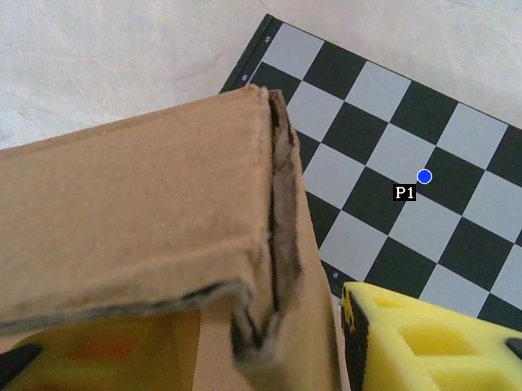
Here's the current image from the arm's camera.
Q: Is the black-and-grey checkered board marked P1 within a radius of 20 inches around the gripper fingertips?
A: Yes
